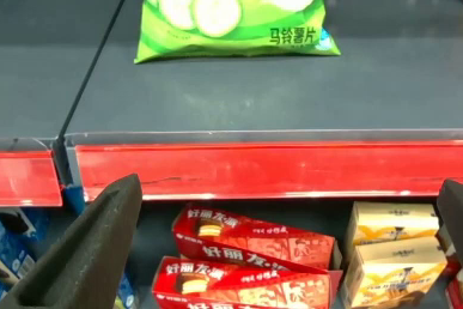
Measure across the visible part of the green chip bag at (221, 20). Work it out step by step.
Real size ≈ 14.8 cm
Edge pixels: (141, 24), (323, 17)
Apparent size = √((323 - 141)² + (24 - 17)²) = 182 px
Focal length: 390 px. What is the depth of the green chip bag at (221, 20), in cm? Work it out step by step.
Distance from the camera = focal length · real size / apparent size = 390 · 14.8 / 182 = 31.7 cm
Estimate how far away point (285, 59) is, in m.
0.346
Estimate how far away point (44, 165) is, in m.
0.266
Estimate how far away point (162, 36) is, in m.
0.314
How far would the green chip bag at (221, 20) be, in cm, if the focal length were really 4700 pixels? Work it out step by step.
Distance from the camera = focal length · real size / apparent size = 4700 · 14.8 / 182 = 382.2 cm
